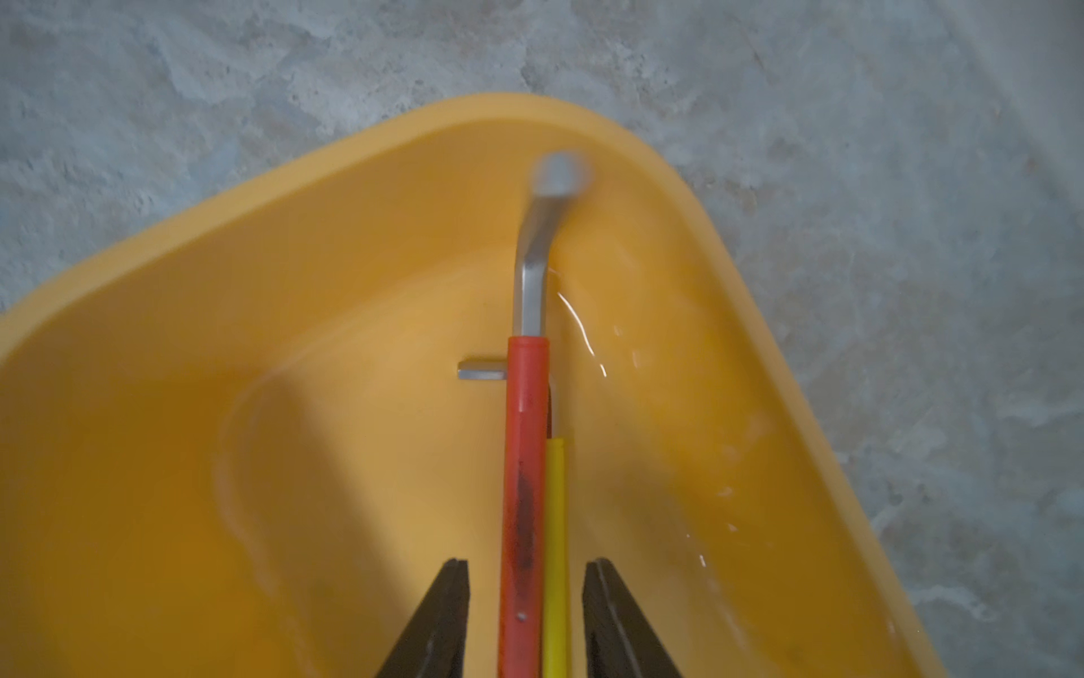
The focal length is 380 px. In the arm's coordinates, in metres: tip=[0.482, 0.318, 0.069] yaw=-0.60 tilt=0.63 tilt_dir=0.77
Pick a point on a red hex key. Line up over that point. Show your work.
Red hex key: pixel (526, 439)
Going straight down, the gripper lands at: (520, 543)
Gap right in the picture ~ 0.002 m
Gap up in the picture ~ 0.029 m
Picture right, in the arm's axes = (cos(yaw), sin(yaw)) = (cos(-0.60), sin(-0.60)) = (0.825, -0.565)
Picture up, in the arm's axes = (-sin(yaw), cos(yaw)) = (0.565, 0.825)
Move = gap right * picture right + gap up * picture up = 0.002 * (0.825, -0.565) + 0.029 * (0.565, 0.825) = (0.018, 0.023) m
Target = tip + move = (0.482, 0.318) + (0.018, 0.023) = (0.500, 0.341) m
Length of the move = sqrt(0.018**2 + 0.023**2) = 0.029 m
Lined up to begin with (within 0.02 m)? 0.029 >= 0.02, so no
